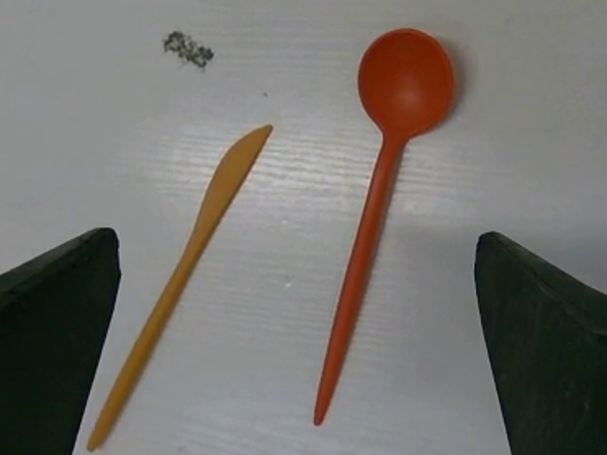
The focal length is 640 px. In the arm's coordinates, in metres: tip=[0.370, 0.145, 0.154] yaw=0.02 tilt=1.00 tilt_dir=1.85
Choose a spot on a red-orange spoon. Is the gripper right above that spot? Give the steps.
Red-orange spoon: pixel (408, 84)
Going straight down, the gripper lands at: (422, 233)
Error right in the picture ≈ -0.003 m
Error up in the picture ≈ 0.062 m
Picture right, in the arm's axes = (cos(yaw), sin(yaw)) = (cos(0.02), sin(0.02)) = (1.000, 0.020)
Picture up, in the arm's axes = (-sin(yaw), cos(yaw)) = (-0.020, 1.000)
Move = error right × picture right + error up × picture up = -0.003 × (1.000, 0.020) + 0.062 × (-0.020, 1.000) = (-0.004, 0.062) m
New position = tip + move = (0.370, 0.145) + (-0.004, 0.062) = (0.366, 0.207) m
Distance to move = √((-0.004)² + 0.062²) = 0.062 m
Lined up (within 0.02 m)? 0.062 ≥ 0.02, so no
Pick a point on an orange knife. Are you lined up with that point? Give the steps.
Orange knife: pixel (182, 283)
Going straight down, the gripper lands at: (422, 233)
Error right in the picture ≈ -0.117 m
Error up in the picture ≈ -0.025 m
Picture right, in the arm's axes = (cos(yaw), sin(yaw)) = (cos(0.02), sin(0.02)) = (1.000, 0.020)
Picture up, in the arm's axes = (-sin(yaw), cos(yaw)) = (-0.020, 1.000)
Move = error right × picture right + error up × picture up = -0.117 × (1.000, 0.020) + (-0.025) × (-0.020, 1.000) = (-0.117, -0.027) m
New position = tip + move = (0.370, 0.145) + (-0.117, -0.027) = (0.253, 0.118) m
Distance to move = √((-0.117)² + (-0.027)²) = 0.120 m
Lined up (within 0.02 m)? 0.120 ≥ 0.02, so no
